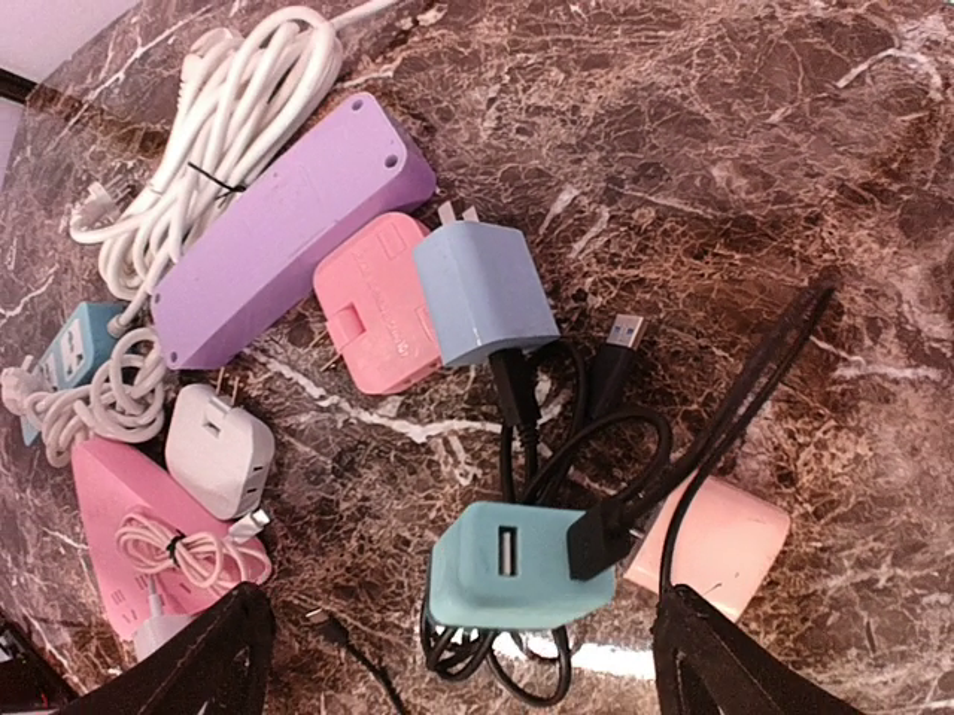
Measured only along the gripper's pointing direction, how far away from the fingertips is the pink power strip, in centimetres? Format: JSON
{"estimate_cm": 11.0}

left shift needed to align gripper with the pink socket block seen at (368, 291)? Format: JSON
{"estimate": true}

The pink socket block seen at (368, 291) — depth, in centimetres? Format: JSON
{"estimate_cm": 20.1}

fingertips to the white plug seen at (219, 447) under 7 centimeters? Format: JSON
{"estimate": false}

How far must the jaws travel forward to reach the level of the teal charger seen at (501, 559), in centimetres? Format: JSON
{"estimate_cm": 2.6}

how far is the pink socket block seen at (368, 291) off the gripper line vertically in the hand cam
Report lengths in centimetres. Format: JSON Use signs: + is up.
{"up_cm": 2.5}

